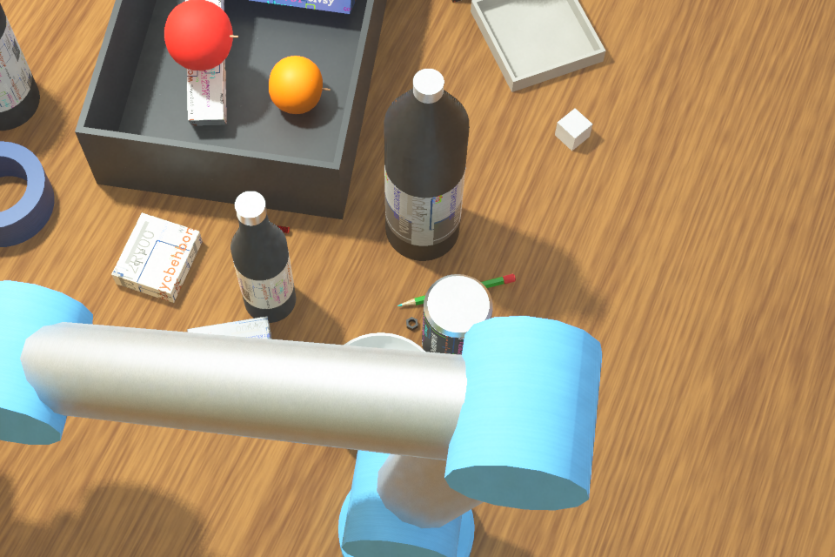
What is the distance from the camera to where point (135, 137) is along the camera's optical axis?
1.464m

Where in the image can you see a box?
(157, 258)

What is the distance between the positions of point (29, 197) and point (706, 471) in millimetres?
827

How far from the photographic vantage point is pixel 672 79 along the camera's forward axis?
1.650 metres

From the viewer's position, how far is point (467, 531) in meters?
1.368

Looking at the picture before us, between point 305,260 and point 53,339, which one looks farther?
point 305,260

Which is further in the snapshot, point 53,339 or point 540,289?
point 540,289

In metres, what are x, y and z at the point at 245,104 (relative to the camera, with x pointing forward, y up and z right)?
(1.621, 0.215, -0.213)

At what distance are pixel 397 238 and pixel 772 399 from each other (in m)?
0.461

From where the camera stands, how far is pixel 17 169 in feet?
5.101

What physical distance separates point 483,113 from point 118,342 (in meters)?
0.656

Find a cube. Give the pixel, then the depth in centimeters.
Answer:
(573, 129), 158.2 centimeters

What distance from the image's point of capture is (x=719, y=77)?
1.653m

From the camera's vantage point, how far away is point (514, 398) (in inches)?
37.65

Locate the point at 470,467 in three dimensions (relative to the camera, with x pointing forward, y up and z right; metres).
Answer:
(0.952, -0.137, 0.039)

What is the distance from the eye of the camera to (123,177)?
1547mm

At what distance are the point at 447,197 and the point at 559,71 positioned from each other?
32.1 centimetres

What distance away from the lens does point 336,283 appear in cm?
152.4

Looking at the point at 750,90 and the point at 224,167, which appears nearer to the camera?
the point at 224,167
